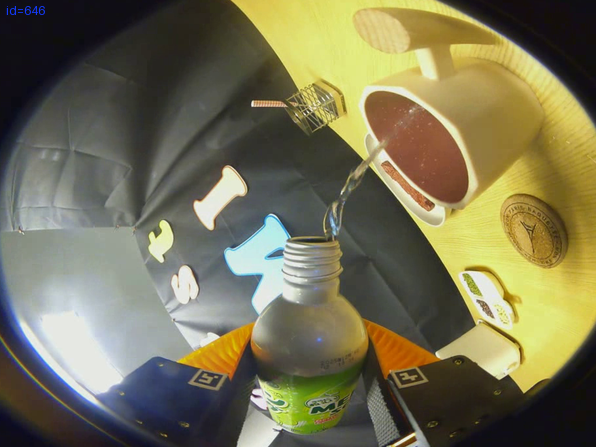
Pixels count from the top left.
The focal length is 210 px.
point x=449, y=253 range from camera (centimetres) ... 34
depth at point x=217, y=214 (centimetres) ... 84
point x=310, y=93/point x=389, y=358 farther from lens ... point x=310, y=93
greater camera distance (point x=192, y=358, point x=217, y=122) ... point x=217, y=122
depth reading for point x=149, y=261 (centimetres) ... 106
